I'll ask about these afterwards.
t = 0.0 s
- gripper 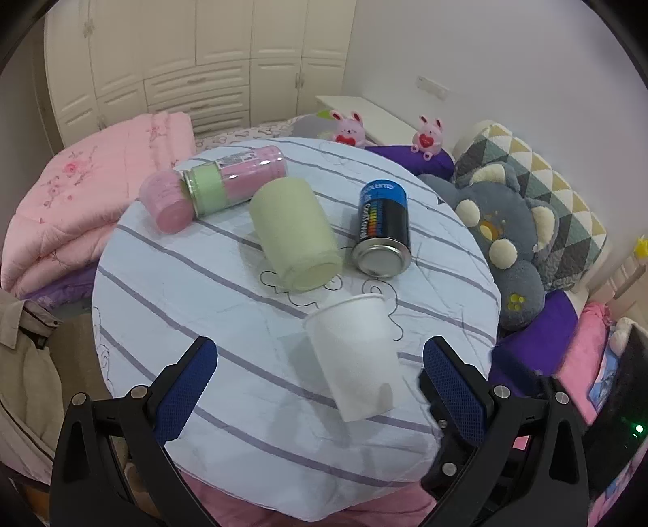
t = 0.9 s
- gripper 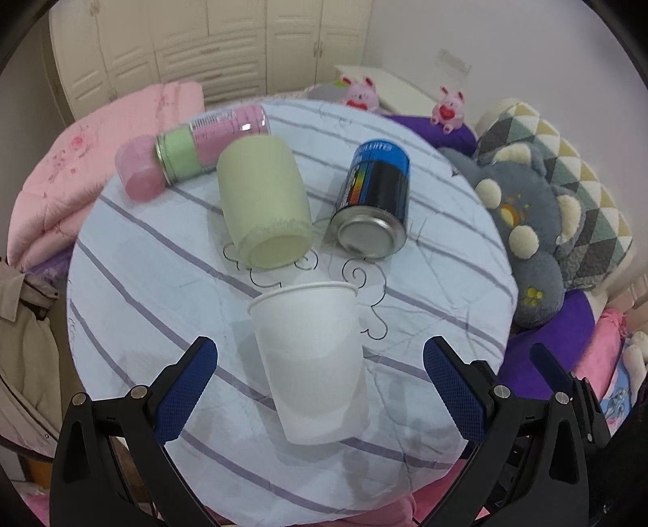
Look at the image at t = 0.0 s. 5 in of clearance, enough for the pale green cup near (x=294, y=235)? Yep
